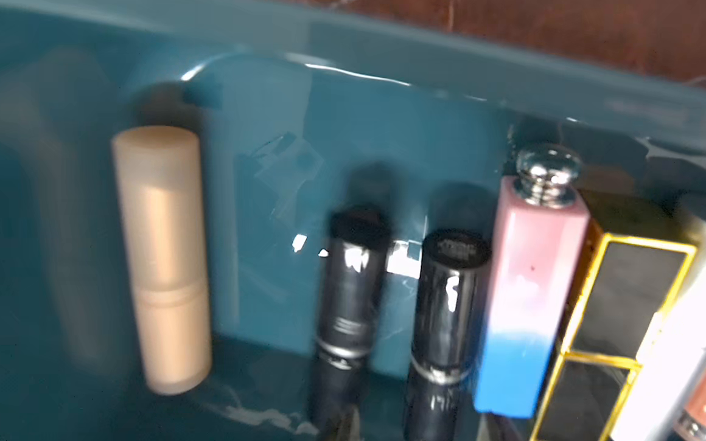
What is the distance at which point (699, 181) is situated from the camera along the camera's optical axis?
0.10 meters

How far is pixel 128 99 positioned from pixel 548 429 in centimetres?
15.4

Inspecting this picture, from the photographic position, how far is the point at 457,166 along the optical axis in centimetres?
11.4

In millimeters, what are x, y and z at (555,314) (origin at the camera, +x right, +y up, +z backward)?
(56, -24, -106)

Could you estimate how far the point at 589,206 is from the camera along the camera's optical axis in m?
0.10

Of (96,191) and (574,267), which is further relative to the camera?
(96,191)

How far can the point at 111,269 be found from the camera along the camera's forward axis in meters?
0.14

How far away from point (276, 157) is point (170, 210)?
0.104 ft

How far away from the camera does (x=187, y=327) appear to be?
0.474 feet

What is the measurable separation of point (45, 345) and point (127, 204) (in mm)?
41

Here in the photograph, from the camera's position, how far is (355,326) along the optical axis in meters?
0.13

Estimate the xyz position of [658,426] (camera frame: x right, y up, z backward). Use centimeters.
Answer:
(9.4, -5.9, -11.6)

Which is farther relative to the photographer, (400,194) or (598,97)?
(400,194)

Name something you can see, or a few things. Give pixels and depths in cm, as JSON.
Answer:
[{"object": "black lipstick", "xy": [442, 336], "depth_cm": 11.9}, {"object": "storage box", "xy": [414, 42], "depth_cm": 4.3}]

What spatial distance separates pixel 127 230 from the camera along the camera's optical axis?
0.425 ft

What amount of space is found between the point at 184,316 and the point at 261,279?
2.5cm

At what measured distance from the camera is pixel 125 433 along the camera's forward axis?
0.521 feet
